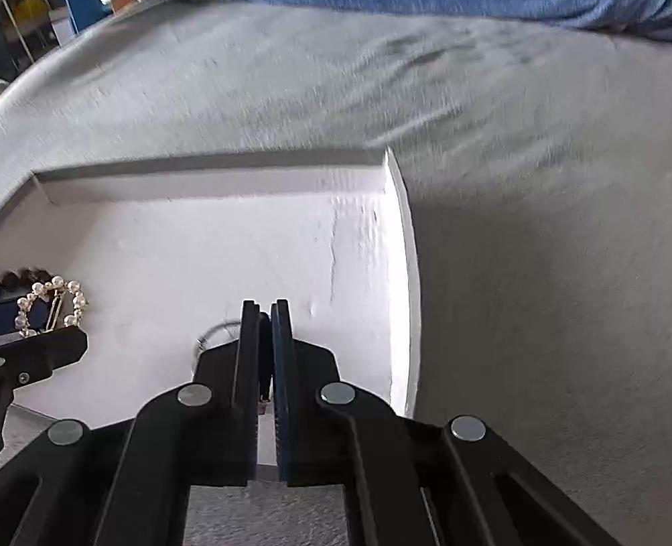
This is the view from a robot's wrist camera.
Operator: In terms of distance from the camera, by what margin does the point at (x=99, y=291) exceed the point at (x=571, y=454)?
(A) 30.6 centimeters
(B) 19.0 centimeters
(C) 7.3 centimeters
(D) 11.8 centimeters
Robot: (C)
Operator: Please determine whether the point at (x=14, y=305) is closer to the camera than the point at (x=21, y=342).
(A) No
(B) Yes
Robot: (A)
Operator: Determine whether the point at (x=345, y=173) is positioned at a distance of less than 50 centimeters from the camera.
(A) No
(B) Yes
Robot: (B)
Operator: Checking: how far is the point at (x=216, y=144) from my camera right now?
(A) 18.5 centimeters
(B) 33.6 centimeters
Robot: (B)
Operator: The point at (x=224, y=143): less than 10 centimeters from camera?
(A) No
(B) Yes
Robot: (A)
